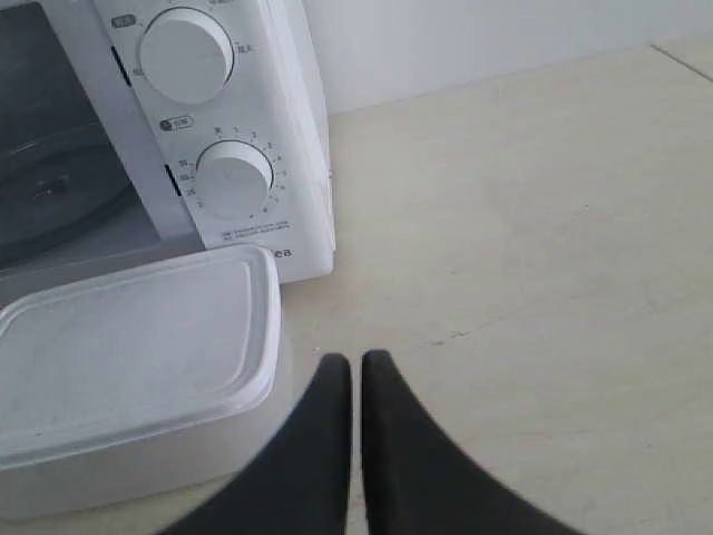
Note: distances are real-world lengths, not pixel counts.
- The point at <118, 106> and the point at <242, 265>: distance?
- Around 4.7 inches, point to point.
- Quick one: depth of the container at <133, 357>?
- Estimated at 12.2 inches.
- Is the point at <443, 188> farther from the camera than the point at <298, 376>, or is it the other way around?
- The farther one is the point at <443, 188>.
- please estimate depth for the point at <276, 36>
- Roughly 12.2 inches.
